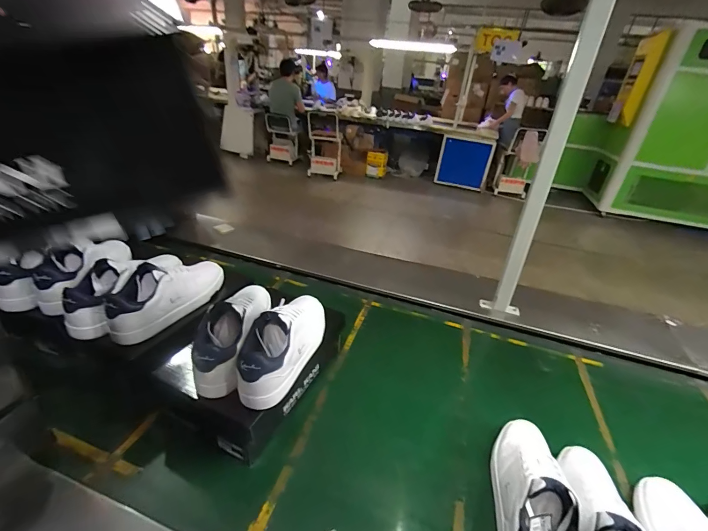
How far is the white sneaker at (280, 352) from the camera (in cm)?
65.4
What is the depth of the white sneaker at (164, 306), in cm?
74.9
